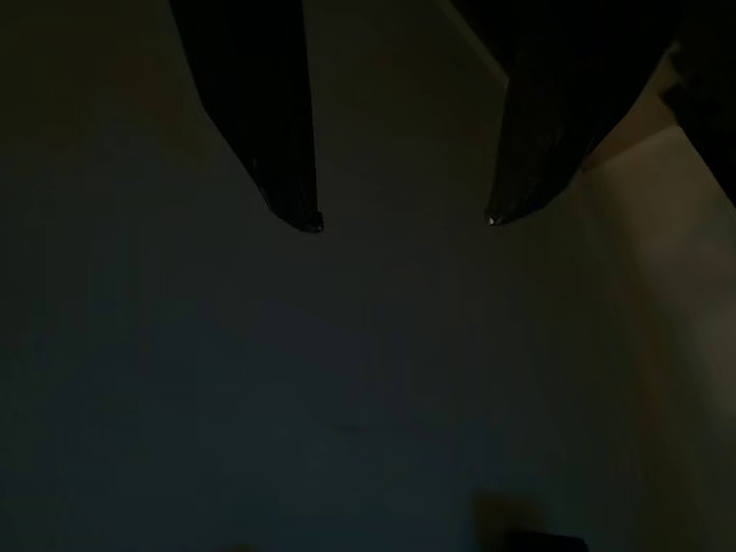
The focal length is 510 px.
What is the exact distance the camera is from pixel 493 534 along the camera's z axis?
270 mm

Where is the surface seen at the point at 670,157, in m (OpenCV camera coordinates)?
(0.497, -0.195, 0.835)

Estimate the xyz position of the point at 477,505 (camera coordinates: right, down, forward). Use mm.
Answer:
(60, 125, 272)

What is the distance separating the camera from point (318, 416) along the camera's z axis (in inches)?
8.57

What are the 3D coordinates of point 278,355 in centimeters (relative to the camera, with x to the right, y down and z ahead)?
(-3.8, 3.4, 21.6)

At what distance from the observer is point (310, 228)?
0.313 feet

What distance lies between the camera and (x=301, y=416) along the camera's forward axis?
211mm

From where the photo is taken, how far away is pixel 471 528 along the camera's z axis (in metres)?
0.260

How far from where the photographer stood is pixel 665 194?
828mm

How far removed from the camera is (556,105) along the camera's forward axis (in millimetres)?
77

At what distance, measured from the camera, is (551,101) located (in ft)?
0.258

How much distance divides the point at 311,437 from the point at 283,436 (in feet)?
0.049

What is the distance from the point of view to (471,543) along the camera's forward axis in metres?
0.255
